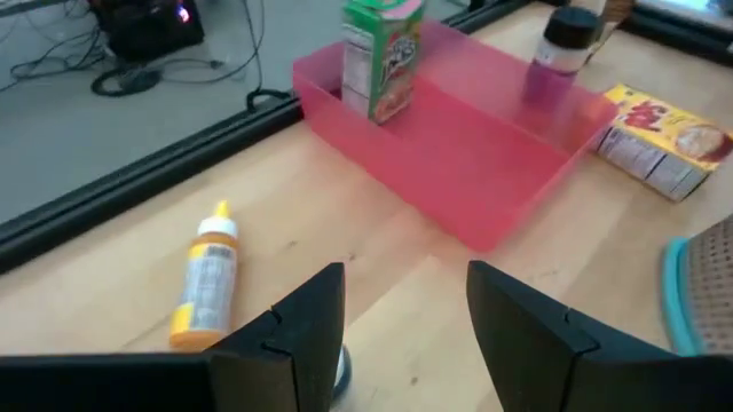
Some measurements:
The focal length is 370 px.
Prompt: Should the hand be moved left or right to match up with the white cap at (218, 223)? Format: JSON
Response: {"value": "left"}

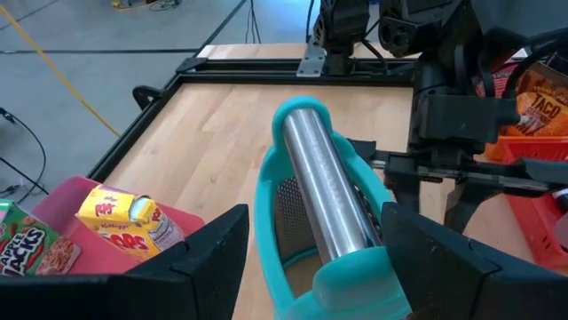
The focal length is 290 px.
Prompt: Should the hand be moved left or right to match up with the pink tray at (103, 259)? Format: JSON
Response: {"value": "left"}

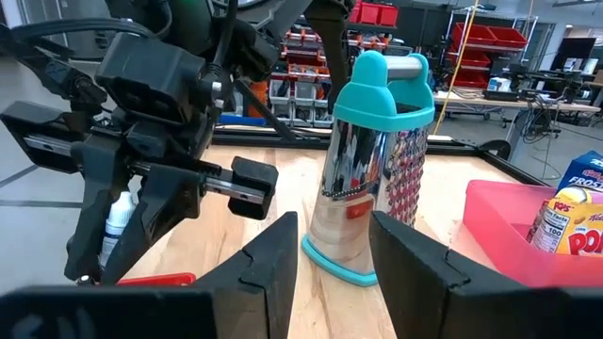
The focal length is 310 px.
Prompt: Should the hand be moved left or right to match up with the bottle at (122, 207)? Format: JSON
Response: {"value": "left"}

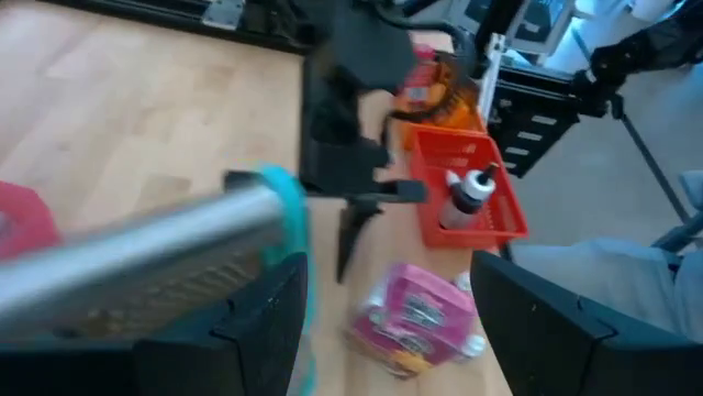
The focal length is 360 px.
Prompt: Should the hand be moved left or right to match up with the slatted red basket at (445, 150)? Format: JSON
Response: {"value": "right"}

